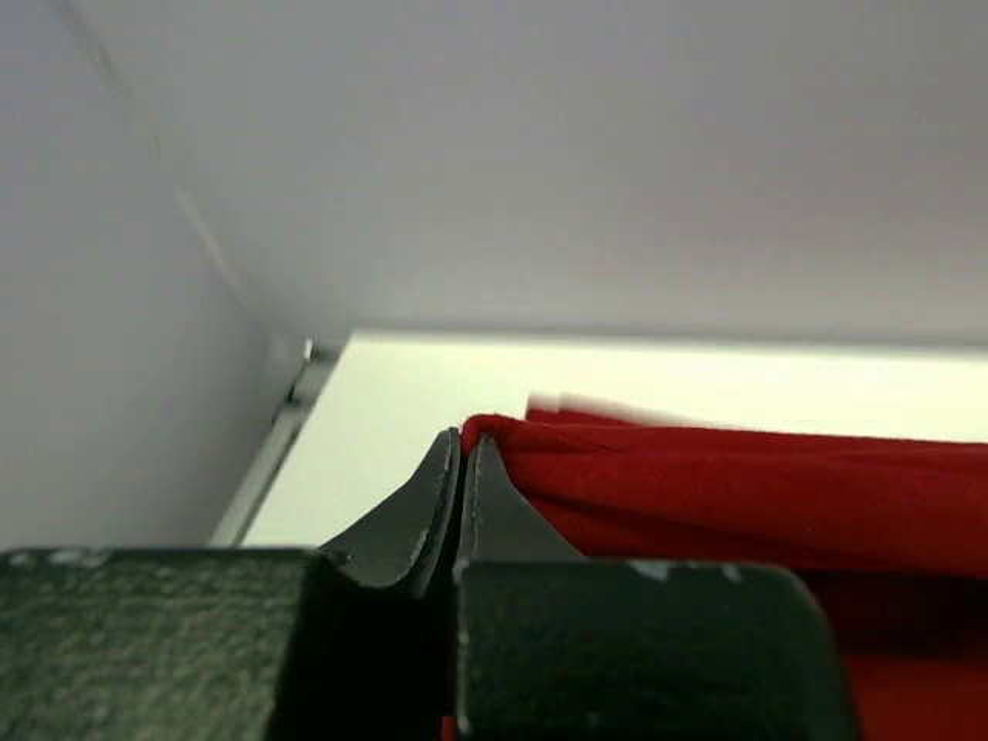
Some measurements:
1. Exercise: find the lateral displacement from the fingertips to the cloth seen at (x=880, y=521). (in cm) A rough figure will do. Reply in plain English.
That's 10 cm right.
